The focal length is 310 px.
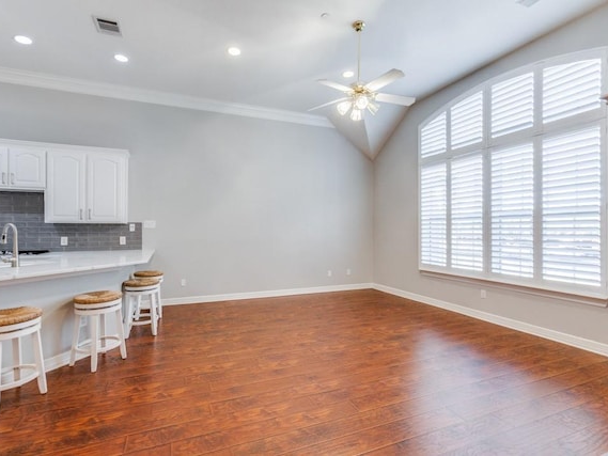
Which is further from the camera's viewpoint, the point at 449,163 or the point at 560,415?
the point at 449,163

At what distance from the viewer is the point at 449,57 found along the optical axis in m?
4.03

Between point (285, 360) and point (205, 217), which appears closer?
point (285, 360)

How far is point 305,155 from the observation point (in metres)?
5.99

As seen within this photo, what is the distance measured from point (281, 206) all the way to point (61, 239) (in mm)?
3503

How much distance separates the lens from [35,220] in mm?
4262

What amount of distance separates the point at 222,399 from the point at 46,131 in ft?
15.3

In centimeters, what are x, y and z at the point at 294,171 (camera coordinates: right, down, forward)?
(-20, -109, 592)

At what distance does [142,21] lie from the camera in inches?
124

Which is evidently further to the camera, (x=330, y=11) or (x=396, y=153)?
(x=396, y=153)

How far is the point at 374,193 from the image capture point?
6.56 metres

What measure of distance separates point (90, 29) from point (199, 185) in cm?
249

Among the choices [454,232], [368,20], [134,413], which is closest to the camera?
[134,413]

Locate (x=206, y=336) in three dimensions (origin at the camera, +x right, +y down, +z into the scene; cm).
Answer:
(-116, 129, 360)

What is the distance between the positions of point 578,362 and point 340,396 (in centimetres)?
244

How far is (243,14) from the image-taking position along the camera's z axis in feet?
10.1

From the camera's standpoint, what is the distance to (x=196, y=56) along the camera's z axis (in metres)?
3.81

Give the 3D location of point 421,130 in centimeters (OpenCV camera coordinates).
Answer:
(201, -167, 537)

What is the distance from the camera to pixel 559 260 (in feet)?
11.6

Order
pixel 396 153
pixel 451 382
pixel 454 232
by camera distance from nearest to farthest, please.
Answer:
pixel 451 382 < pixel 454 232 < pixel 396 153

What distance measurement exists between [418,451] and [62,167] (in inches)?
200

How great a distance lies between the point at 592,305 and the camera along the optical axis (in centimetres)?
330

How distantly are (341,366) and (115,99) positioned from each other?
16.5 ft
